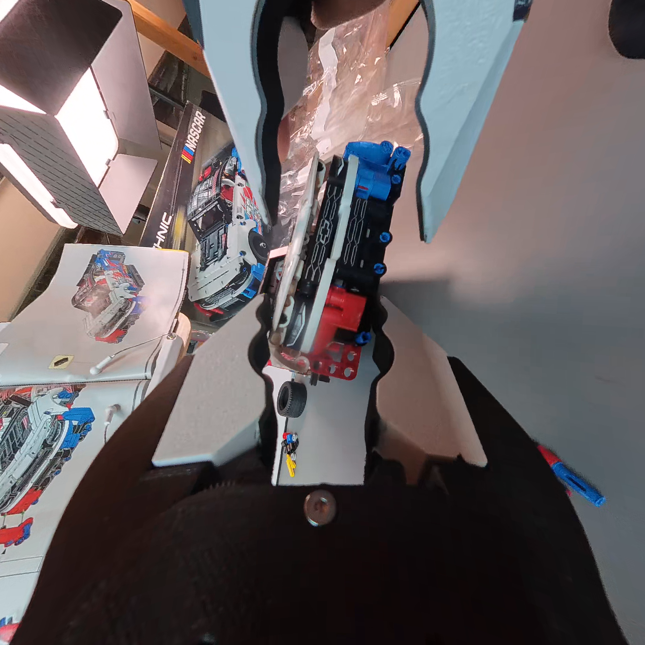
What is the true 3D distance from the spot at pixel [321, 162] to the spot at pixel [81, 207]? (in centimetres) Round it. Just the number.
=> 48
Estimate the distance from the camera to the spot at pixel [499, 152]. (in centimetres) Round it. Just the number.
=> 19
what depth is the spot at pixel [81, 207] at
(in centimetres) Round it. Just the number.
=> 42
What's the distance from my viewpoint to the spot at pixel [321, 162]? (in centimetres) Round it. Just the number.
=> 13
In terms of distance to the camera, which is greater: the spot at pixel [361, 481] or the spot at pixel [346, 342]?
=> spot at pixel [361, 481]
